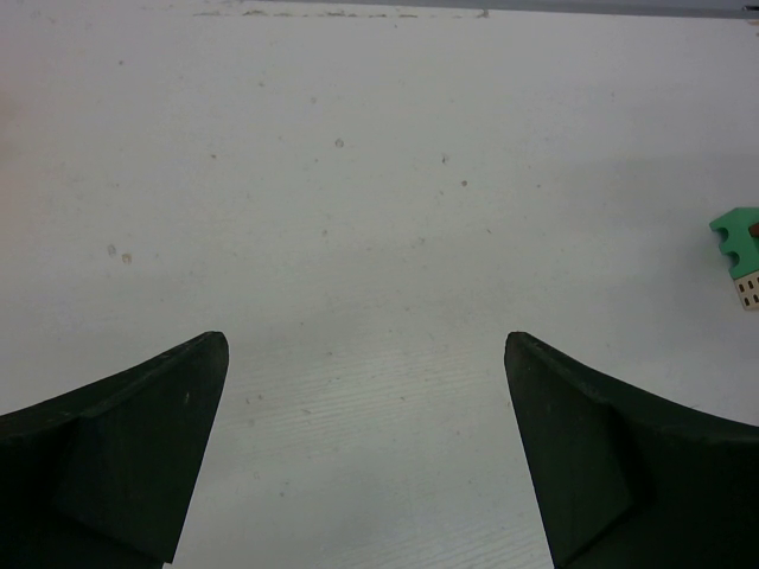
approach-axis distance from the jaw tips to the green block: 222 millimeters.
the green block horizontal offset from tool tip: Right 330 millimeters.
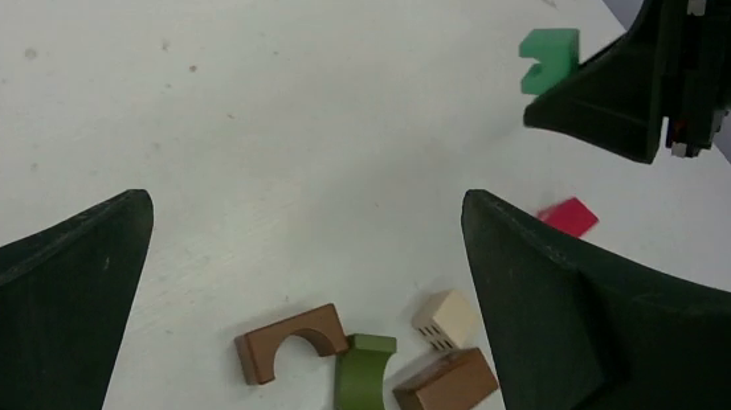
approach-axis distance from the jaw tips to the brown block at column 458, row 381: 24 millimeters.
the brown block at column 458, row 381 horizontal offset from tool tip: Right 92 millimeters.
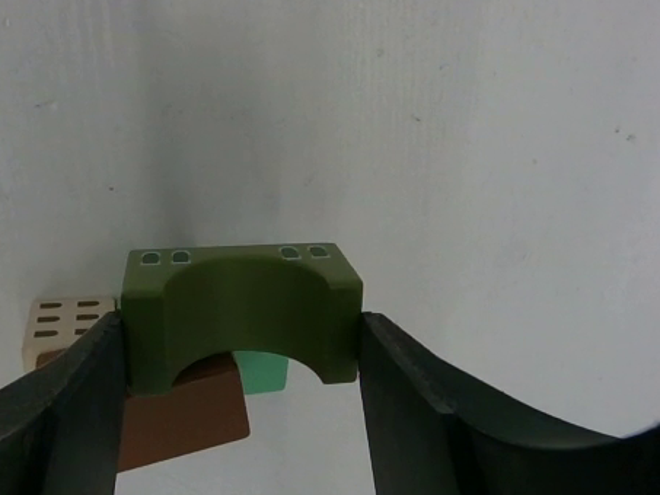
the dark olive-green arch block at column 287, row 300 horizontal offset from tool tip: Right 10 millimeters.
